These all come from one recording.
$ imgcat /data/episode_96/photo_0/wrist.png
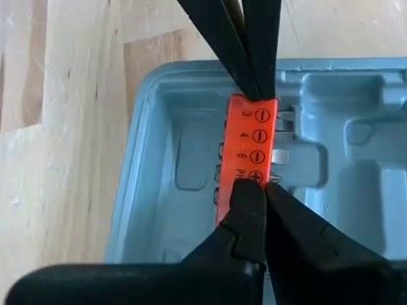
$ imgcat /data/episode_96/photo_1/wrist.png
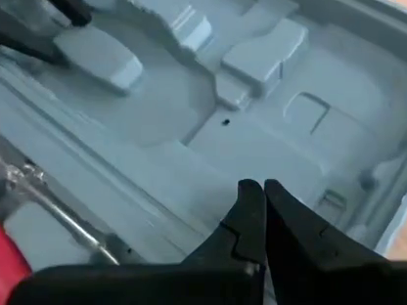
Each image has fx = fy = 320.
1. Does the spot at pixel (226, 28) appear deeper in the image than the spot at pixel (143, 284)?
Yes.
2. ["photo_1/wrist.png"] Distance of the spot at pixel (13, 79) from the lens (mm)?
143 millimetres.
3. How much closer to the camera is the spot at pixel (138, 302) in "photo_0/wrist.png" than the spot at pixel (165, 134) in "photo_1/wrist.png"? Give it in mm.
97 millimetres.
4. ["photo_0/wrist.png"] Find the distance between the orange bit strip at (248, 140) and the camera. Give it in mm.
107 millimetres.
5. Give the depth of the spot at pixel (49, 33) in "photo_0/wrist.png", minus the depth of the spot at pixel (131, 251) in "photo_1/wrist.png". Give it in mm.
36 millimetres.
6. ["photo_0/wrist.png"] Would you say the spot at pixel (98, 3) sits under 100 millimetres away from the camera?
No.
